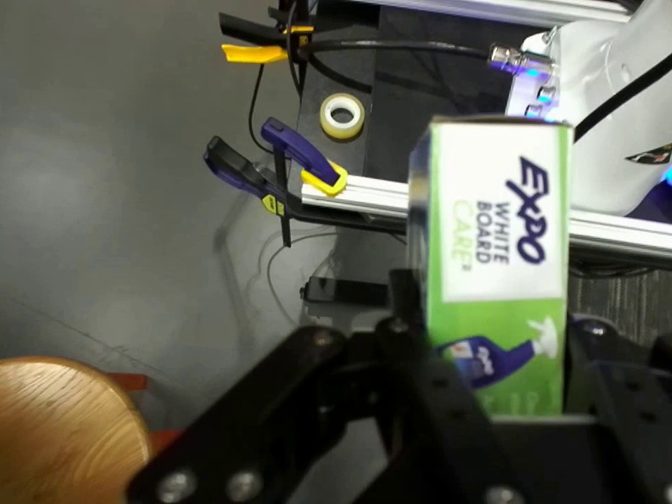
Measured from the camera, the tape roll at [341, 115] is 53.9 cm away.
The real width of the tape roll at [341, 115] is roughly 4.7 cm.
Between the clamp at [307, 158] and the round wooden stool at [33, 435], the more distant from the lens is the round wooden stool.
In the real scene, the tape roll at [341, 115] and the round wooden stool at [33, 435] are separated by 56.3 cm, point to point.
